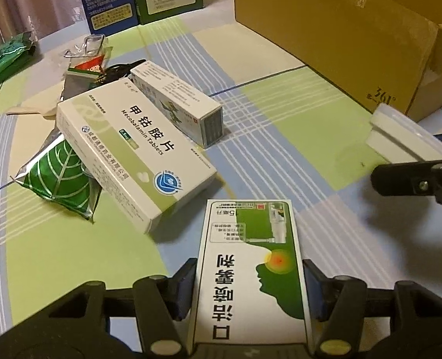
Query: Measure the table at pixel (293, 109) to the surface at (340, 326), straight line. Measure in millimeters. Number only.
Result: 261
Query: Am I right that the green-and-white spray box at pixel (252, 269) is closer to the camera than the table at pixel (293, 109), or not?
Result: yes
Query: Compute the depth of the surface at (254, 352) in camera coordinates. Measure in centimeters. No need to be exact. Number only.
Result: 6
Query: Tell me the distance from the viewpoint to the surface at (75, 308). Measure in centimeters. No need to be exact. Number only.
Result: 8
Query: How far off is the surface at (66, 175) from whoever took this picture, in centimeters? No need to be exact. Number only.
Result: 23
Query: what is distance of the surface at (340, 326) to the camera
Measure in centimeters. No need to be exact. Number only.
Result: 6
